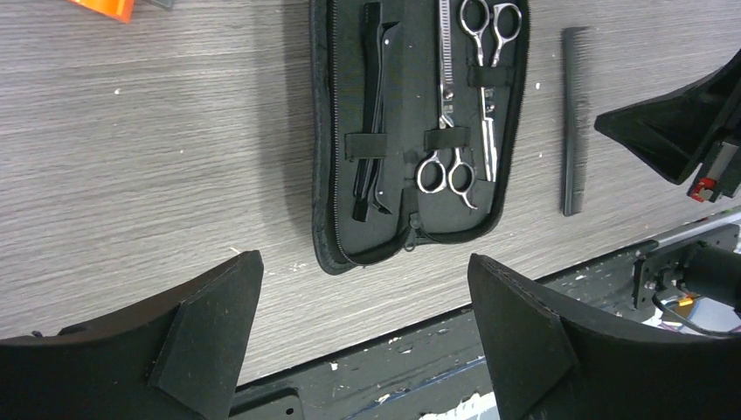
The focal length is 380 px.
| gap fingertips the zip case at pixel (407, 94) | 6.5 inches. |
| lateral gap from the gripper to the scissors at pixel (477, 30) | Right by 3.3 inches. |
| the scissors at pixel (477, 30) forward separation from the gripper tips along the tool axis | 7.9 inches. |
